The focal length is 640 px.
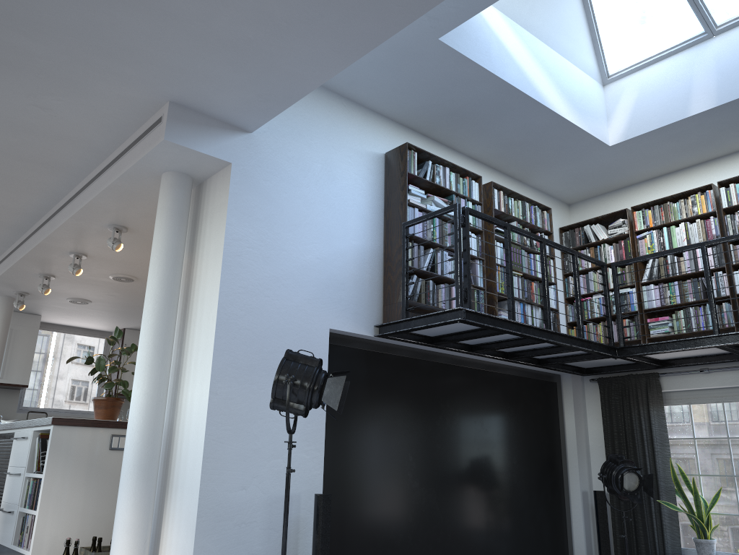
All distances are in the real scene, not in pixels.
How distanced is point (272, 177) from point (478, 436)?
10.2ft

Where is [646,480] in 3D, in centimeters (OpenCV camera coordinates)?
(251, 207, 579)

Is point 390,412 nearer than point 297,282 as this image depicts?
No

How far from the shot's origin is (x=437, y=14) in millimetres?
4643

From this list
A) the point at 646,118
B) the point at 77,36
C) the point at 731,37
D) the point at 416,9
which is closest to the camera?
the point at 416,9

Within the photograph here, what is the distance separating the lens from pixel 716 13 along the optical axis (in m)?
5.78

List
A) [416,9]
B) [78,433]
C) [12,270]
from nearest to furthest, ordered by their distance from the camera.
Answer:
[416,9], [78,433], [12,270]

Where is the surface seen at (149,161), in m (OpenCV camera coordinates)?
(-1.64, -0.67, 4.77)

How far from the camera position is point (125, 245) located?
6.64 meters

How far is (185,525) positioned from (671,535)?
4612mm

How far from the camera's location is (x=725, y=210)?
6.26 metres

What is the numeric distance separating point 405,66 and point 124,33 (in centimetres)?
227

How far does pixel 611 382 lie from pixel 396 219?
3.20m

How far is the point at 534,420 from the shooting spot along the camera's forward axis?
21.9 ft

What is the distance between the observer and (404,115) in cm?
600

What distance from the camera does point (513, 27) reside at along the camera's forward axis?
5.72 metres

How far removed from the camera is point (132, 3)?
3.58 m

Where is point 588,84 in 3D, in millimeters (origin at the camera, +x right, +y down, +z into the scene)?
(2213, -1684, 6462)

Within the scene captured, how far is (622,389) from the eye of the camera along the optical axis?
6.79m

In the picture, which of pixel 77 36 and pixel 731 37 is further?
pixel 731 37

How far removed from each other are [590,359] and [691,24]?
3.27 m

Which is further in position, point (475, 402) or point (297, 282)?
point (475, 402)

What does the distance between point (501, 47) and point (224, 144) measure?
252cm
